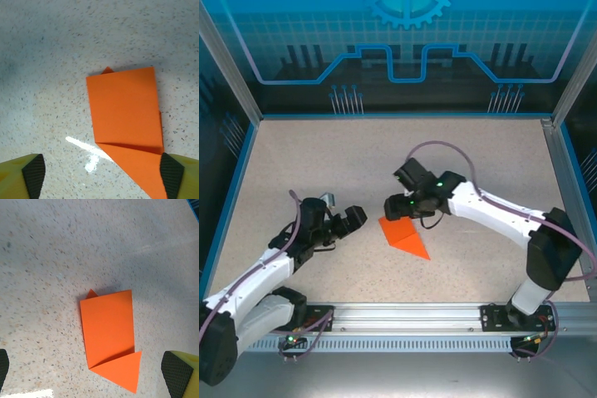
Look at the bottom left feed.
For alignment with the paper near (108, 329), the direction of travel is right.
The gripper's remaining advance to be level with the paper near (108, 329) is 120 mm.
